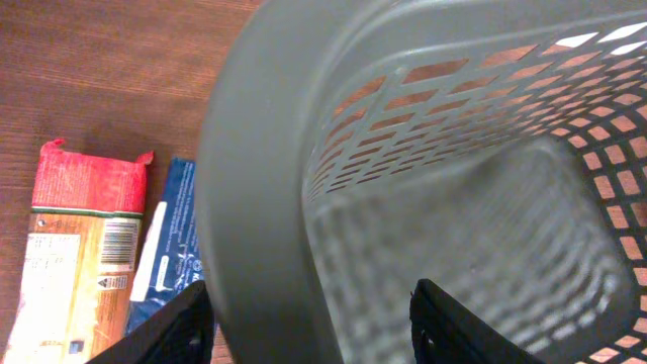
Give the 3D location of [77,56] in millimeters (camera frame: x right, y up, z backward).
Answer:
(-249, 127, -328)

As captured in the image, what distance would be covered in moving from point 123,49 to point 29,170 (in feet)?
0.484

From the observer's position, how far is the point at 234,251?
0.228 feet

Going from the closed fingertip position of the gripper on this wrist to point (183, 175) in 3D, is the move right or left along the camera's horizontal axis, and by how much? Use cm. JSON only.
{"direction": "left", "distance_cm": 10.9}

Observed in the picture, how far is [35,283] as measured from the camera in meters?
0.249

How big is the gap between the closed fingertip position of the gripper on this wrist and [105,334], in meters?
0.256

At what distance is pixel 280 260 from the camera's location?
7.2cm

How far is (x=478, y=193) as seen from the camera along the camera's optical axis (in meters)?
0.363

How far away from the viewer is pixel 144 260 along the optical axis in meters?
0.242

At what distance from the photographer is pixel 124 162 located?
0.936 ft

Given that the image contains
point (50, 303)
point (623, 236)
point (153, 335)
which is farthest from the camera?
point (623, 236)

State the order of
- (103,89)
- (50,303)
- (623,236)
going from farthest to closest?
(623,236) > (103,89) > (50,303)

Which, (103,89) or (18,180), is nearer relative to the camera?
(18,180)

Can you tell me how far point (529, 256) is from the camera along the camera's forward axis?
359 mm

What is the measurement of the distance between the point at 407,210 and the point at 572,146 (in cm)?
22.3

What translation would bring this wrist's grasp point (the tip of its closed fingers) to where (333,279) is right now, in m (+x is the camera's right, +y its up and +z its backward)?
(0.009, -0.058, -0.215)

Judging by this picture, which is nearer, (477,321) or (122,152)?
(477,321)

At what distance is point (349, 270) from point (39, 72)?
1.172ft

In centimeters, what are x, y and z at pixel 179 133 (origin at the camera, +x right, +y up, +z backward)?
(-14.7, 4.9, -33.2)

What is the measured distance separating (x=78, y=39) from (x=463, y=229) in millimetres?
445

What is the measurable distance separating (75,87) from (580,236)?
1.858 feet

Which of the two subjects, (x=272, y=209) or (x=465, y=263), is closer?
(x=272, y=209)

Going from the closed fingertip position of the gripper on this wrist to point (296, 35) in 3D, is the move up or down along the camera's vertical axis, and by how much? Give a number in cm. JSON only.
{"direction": "up", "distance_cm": 6.9}

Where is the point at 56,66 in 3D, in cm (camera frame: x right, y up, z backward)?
(-26.5, 11.5, -32.1)

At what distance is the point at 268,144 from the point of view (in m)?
0.074

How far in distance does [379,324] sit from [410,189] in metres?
0.138

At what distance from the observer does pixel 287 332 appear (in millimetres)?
70
